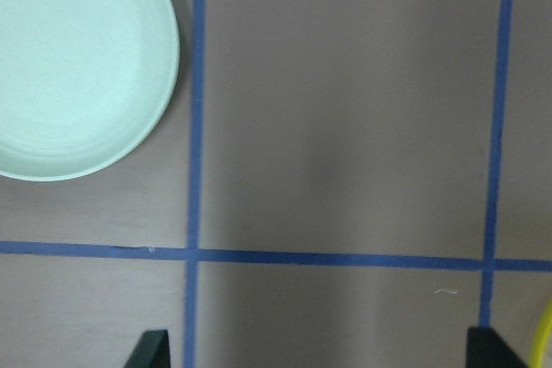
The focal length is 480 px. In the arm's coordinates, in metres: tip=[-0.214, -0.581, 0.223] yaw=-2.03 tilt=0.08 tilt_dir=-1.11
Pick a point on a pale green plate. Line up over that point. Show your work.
Pale green plate: at (59, 35)
Where the gripper would land: (279, 224)
Offset right in the picture ≈ -0.166 m
Offset up in the picture ≈ 0.151 m
Picture right, in the arm's axes = (cos(yaw), sin(yaw)) = (cos(-2.03), sin(-2.03)) = (-0.443, -0.896)
Picture up, in the arm's axes = (-sin(yaw), cos(yaw)) = (0.896, -0.443)
Move = offset right · picture right + offset up · picture up = -0.166 · (-0.443, -0.896) + 0.151 · (0.896, -0.443) = (0.209, 0.082) m
Goal = tip + move = (-0.214, -0.581) + (0.209, 0.082) = (-0.005, -0.499) m
Distance to move = √(0.209² + 0.082²) = 0.225 m
Lined up to begin with (within 0.02 m)? 0.225 ≥ 0.02, so no
